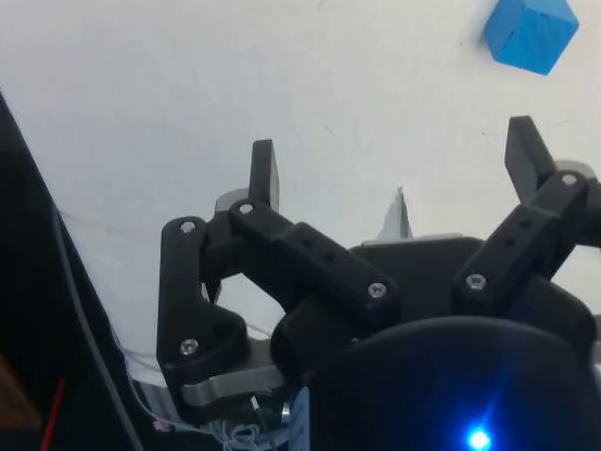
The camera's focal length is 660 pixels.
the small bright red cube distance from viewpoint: not in the image
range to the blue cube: 52 cm
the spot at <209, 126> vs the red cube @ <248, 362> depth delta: not in the image
